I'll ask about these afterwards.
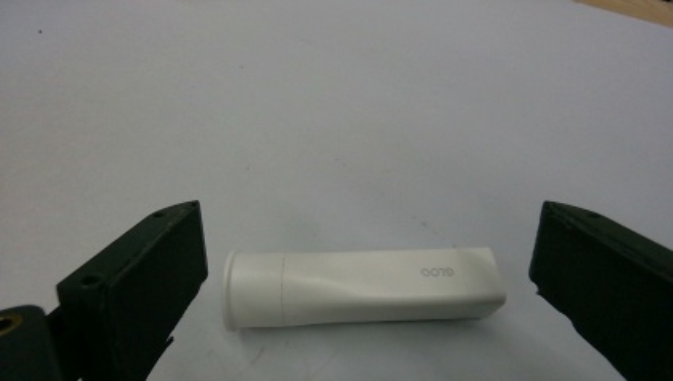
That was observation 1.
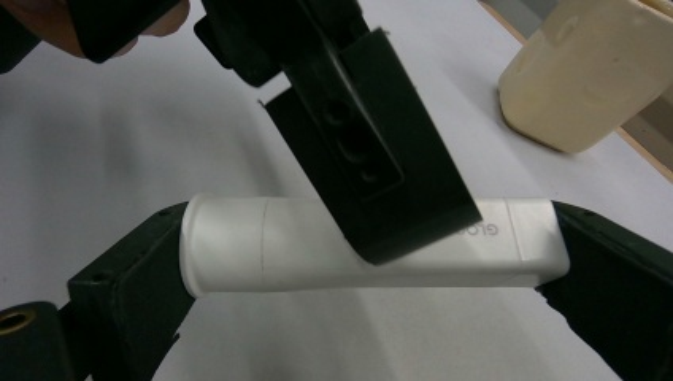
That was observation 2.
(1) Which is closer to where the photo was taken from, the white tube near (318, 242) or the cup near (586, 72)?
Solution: The white tube.
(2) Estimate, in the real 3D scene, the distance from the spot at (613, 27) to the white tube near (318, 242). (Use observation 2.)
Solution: 0.255 meters.
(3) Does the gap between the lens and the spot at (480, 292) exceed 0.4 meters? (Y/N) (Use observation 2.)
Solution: N.
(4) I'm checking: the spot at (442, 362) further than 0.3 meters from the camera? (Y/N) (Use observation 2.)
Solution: N.
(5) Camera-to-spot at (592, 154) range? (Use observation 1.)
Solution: 0.163 meters.
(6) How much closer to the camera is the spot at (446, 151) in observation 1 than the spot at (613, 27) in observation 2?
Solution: 0.049 meters.
